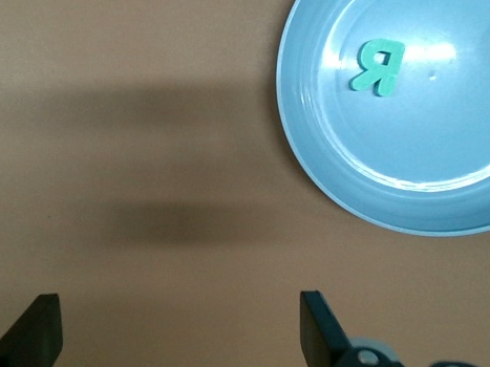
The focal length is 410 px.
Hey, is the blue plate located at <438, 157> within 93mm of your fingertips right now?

nope

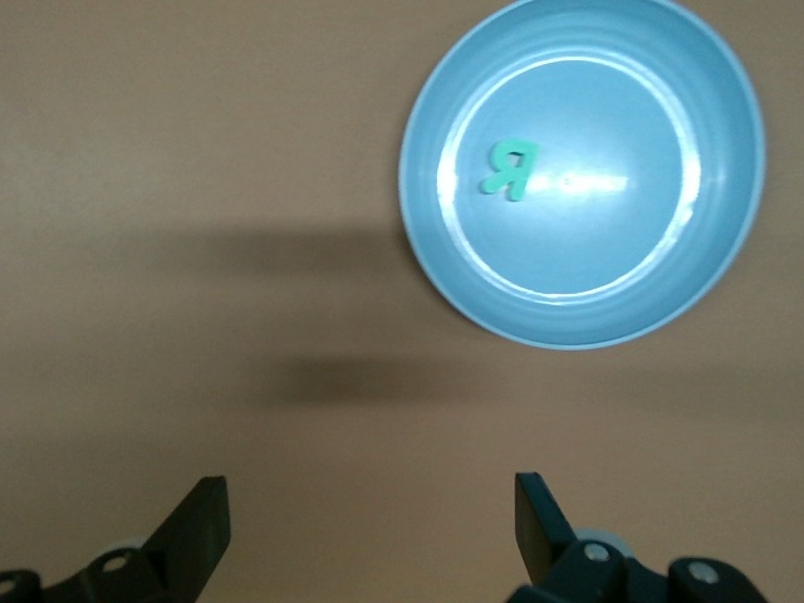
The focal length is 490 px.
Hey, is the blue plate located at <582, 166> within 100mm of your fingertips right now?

nope

